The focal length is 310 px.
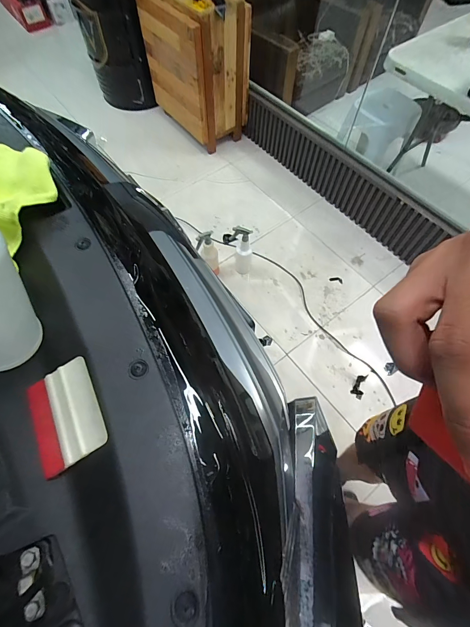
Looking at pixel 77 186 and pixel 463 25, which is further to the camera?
pixel 463 25

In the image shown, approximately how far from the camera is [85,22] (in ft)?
5.946

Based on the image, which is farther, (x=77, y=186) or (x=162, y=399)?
(x=77, y=186)

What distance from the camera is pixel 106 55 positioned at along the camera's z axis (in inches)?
78.57

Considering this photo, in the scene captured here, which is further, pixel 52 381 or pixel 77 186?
pixel 77 186

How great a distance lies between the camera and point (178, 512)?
26.9 cm

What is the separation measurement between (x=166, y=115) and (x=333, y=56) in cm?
120.1

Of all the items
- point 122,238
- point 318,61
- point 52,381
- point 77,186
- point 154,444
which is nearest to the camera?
point 154,444

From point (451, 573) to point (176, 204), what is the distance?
1870 millimetres

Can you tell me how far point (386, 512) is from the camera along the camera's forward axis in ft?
1.980

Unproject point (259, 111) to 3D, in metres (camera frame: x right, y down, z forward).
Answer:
(0.141, -1.154, 1.761)

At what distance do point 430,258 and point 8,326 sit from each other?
36.4cm

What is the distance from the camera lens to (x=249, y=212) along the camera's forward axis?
1.841 m

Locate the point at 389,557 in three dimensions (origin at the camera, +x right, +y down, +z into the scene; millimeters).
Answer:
(248, 392, 509)

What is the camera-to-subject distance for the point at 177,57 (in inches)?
66.80

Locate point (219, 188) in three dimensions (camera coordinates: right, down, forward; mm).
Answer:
(-103, -799, 1970)

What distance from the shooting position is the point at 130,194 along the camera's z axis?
0.510 m

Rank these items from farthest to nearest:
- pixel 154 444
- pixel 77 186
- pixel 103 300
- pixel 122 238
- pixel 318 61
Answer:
pixel 318 61
pixel 77 186
pixel 122 238
pixel 103 300
pixel 154 444

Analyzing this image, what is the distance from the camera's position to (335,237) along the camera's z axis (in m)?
1.772

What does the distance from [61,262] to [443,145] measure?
256.4 cm

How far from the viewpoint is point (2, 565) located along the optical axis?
0.274 m

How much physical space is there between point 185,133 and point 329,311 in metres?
1.594

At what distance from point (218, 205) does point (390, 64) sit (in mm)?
1038
